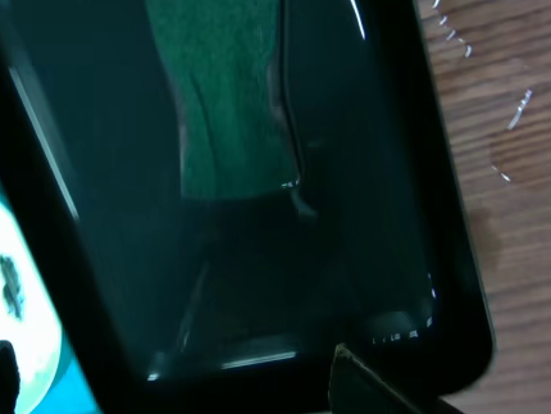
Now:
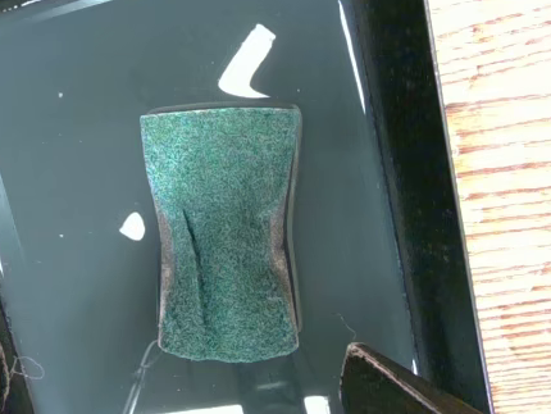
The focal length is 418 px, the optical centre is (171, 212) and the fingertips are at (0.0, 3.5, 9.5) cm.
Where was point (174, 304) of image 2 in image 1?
[190, 156]
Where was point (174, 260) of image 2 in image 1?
[187, 118]
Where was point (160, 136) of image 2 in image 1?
[164, 9]
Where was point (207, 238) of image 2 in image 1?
[211, 94]
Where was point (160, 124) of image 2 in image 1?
out of view
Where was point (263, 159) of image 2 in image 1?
[251, 14]
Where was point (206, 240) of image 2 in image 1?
[211, 96]
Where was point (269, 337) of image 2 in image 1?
[272, 172]
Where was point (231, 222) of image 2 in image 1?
[229, 76]
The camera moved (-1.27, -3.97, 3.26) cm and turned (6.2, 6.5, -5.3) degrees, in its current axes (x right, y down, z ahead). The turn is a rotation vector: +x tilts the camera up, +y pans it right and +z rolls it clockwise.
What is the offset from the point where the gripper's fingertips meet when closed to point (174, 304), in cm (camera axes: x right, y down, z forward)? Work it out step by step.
Match in image 1: (190, 156)
Lens distortion: small
Without the rotation = (190, 156) rotated by (-6.2, -6.5, 5.3) degrees = (146, 201)
Parallax in y = 201 − 304 = -103 px
Pixels from centre = 201 − 212 = -11 px
Depth = (focal length × move down − pixels from centre × move ahead) / parallax = (418 × (-3.97) − (-11) × 3.26) / (-103) = (-1659.46 − (-35.86)) / (-103) = -1623.6 / (-103) = 15.8 cm
Right of the camera = (x − centre x) × depth / focal length = (174 − 171) × 15.8 / 418 = 0.1 cm
Down from the camera = (y − centre y) × depth / focal length = (304 − 212) × 15.8 / 418 = 3.5 cm
From the fingertips = (right, down, depth) − fingertips = (0.1, 3.5, 15.8) − (0.0, 3.5, 9.5) = (0.1, 0.0, 6.3) cm
Between the fingers? no
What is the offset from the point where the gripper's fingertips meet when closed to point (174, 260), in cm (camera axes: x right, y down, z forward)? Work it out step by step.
Match in image 1: (187, 118)
Lens distortion: small
Without the rotation = (187, 118) rotated by (-6.2, -6.5, 5.3) degrees = (146, 164)
Parallax in y = 164 − 260 = -96 px
Pixels from centre = 164 − 212 = -48 px
Depth = (focal length × move down − pixels from centre × move ahead) / parallax = (418 × (-3.97) − (-48) × 3.26) / (-96) = (-1659.46 − (-156.48)) / (-96) = -1502.98 / (-96) = 15.7 cm
Right of the camera = (x − centre x) × depth / focal length = (174 − 171) × 15.7 / 418 = 0.1 cm
Down from the camera = (y − centre y) × depth / focal length = (260 − 212) × 15.7 / 418 = 1.8 cm
From the fingertips = (right, down, depth) − fingertips = (0.1, 1.8, 15.7) − (0.0, 3.5, 9.5) = (0.1, -1.7, 6.2) cm
Between the fingers? no
